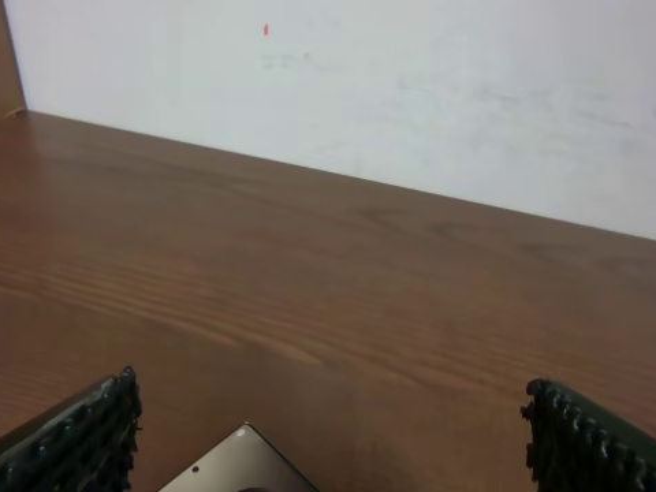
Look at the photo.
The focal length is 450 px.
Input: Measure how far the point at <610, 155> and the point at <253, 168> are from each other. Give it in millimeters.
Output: 458
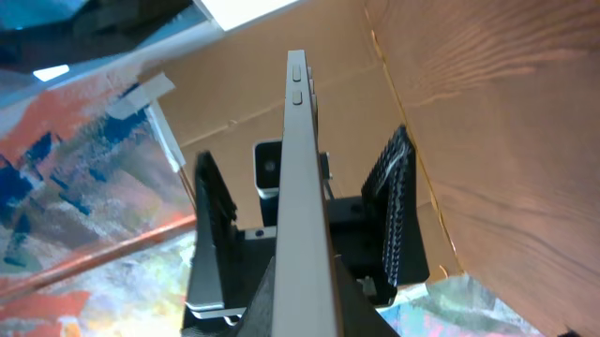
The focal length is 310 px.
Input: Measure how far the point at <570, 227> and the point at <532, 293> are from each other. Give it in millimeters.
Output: 209
